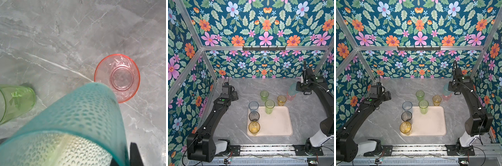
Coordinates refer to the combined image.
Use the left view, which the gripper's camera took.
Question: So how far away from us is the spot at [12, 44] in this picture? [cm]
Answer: It's 42.4 centimeters away.

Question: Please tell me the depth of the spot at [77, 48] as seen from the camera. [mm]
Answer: 354 millimeters or so.

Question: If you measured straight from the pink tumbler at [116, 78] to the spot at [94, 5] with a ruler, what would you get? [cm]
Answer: Roughly 18.6 centimeters.

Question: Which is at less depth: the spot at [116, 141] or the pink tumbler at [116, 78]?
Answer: I'd say the spot at [116, 141].

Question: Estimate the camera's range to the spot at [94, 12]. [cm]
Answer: Around 33.6 centimeters.

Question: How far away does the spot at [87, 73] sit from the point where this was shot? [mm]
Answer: I'd say 346 millimeters.

